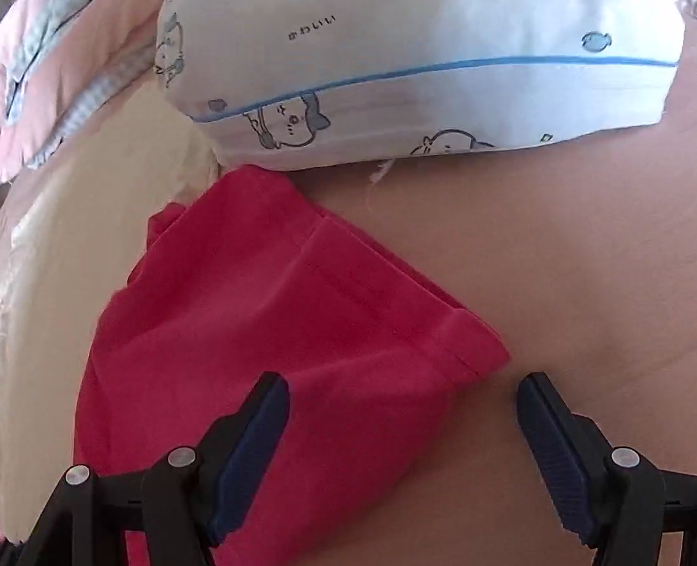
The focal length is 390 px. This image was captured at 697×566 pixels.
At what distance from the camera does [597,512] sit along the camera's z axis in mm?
56

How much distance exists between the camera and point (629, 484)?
0.187 ft

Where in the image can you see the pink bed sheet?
(694, 277)

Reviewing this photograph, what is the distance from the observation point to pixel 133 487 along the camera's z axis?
0.071 m

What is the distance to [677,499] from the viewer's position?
0.168 feet

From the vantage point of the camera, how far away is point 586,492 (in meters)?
0.061

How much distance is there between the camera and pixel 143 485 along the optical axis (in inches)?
2.66

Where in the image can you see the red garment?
(279,328)
